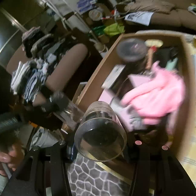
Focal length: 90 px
### How far from the camera would you say the pink cloth at (156, 98) is? I need it in centimeters. Leave out the unit.
10.1

### The spot at pixel (68, 60): more than 200 cm from the lens or not? Answer yes or no.
No

### What's the distance to the spot at pixel (131, 74) from the camera position? I need it in centimeters. Leave out the unit.
25.3

### So how far away from us is the spot at pixel (110, 178) in this picture? I need it in centimeters. Leave out the unit.
16.0

### camera distance: the spot at pixel (86, 151) less than the spot at pixel (97, 170)? Answer yes or no.
Yes

### Please report the distance between the lens and the spot at pixel (110, 152). I need it in centimeters. Leave out the unit.
7.9

